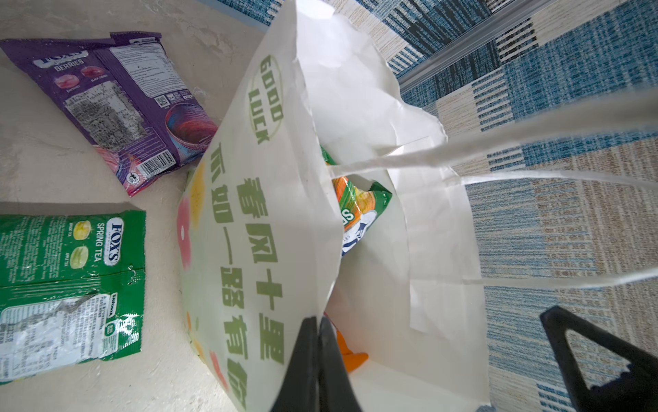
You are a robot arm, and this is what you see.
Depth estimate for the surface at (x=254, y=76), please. 111 mm
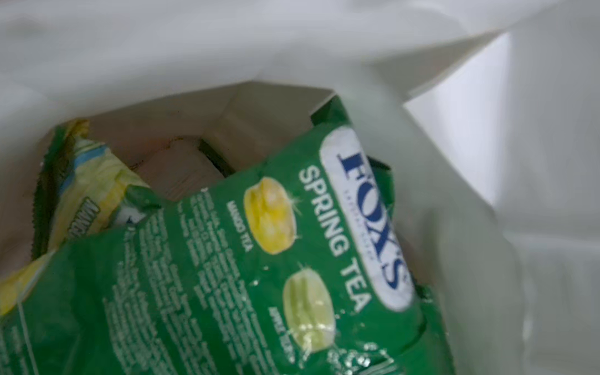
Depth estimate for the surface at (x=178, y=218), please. 89 mm
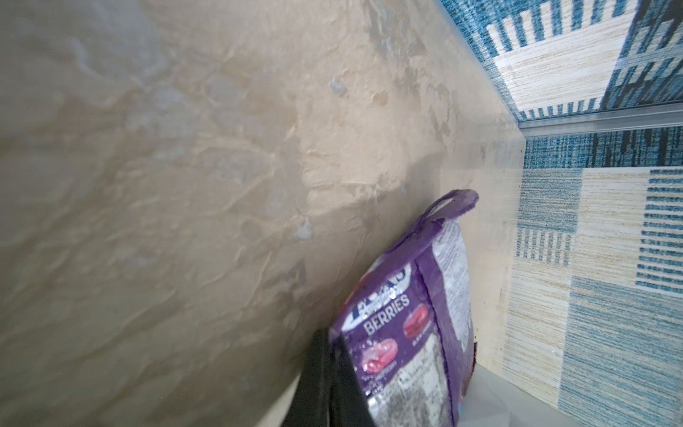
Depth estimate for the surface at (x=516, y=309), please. 582 mm
